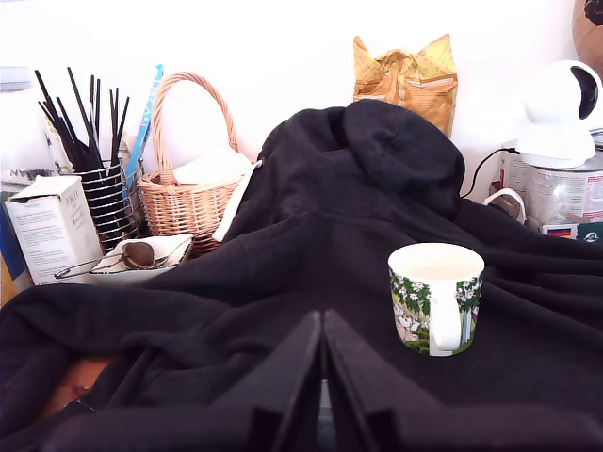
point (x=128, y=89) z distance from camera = 0.72 metres.
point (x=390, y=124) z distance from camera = 0.58 metres.
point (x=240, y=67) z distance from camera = 0.69 metres.
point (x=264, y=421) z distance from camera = 0.06 metres.
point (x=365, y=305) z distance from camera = 0.47 metres.
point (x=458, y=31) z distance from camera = 0.64 metres.
